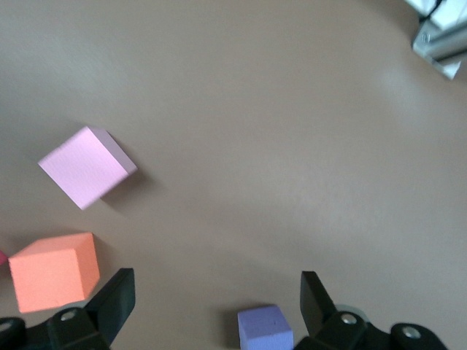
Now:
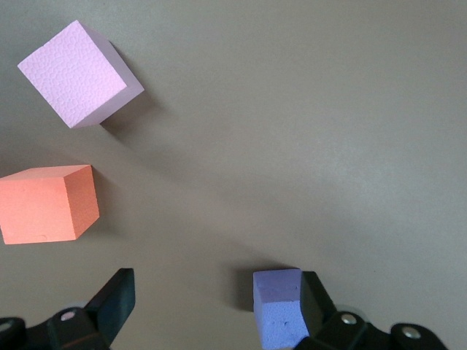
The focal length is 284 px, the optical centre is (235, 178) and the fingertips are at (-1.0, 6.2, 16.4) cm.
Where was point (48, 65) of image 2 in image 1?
[63, 161]
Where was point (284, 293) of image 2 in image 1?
[266, 328]
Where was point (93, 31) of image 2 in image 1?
[97, 130]
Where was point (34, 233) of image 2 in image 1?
[47, 300]
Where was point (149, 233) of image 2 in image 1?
[144, 287]
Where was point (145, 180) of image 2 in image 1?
[139, 241]
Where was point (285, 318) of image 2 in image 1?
out of view
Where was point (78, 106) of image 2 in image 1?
[86, 190]
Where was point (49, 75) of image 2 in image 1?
[64, 168]
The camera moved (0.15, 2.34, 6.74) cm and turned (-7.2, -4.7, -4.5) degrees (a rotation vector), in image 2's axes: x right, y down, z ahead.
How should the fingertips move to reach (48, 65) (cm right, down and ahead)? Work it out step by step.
In image 1: (63, 161)
Lens distortion: small
With the camera's turn undone = (63, 161) rotated by (7.2, 4.7, 4.5) degrees = (94, 114)
Disparity in y = 114 − 65 = 49 px
Pixels from centre = 114 − 178 = -64 px
Depth = (focal length × move down − pixels from centre × move ahead) ÷ disparity = (284 × 2.34 − (-64) × 6.74) ÷ 49 = (664.56 − (-431.36)) ÷ 49 = 1095.92 ÷ 49 = 22.4 cm
Right of the camera ≈ -15.0 cm
Down from the camera ≈ -9.0 cm
From the fingertips = (right, down, depth) − fingertips = (-15.0, -9.0, 22.4) − (-1.0, 6.2, 16.4) = (-14.0, -15.2, 6.0) cm
Would closing now pinch that exact spot? no
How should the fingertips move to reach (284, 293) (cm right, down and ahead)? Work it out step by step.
In image 1: (266, 328)
Lens distortion: small
With the camera's turn undone = (266, 328) rotated by (7.2, 4.7, 4.5) degrees = (277, 289)
Disparity in x = 277 − 284 = -7 px, too small to triangulate
Depth ≈ 29.9 cm
Right of the camera = (x − centre x) × depth ÷ focal length = (284 − 235) × 29.9 ÷ 284 = 5.2 cm
Down from the camera = (y − centre y) × depth ÷ focal length = (293 − 178) × 29.9 ÷ 284 = 12.1 cm
From the fingertips = (right, down, depth) − fingertips = (5.2, 12.1, 29.9) − (-1.0, 6.2, 16.4) = (6.2, 5.9, 13.5) cm
Would closing now pinch that exact spot? no
